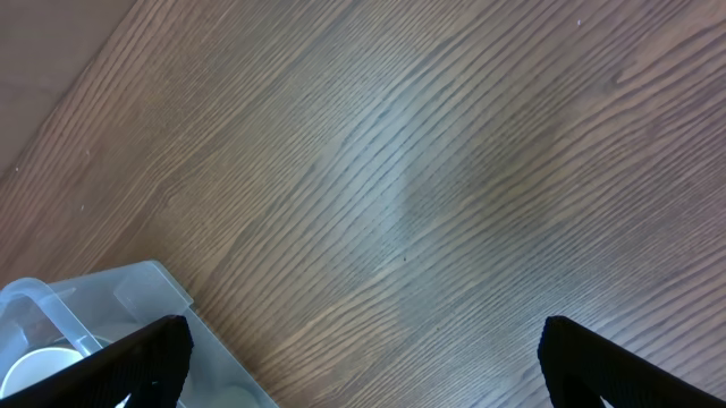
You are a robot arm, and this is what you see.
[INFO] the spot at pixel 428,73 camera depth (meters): 0.332
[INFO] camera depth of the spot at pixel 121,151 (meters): 0.404
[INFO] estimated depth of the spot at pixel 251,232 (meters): 0.386
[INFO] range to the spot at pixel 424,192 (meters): 0.346
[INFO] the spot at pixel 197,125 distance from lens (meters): 0.382
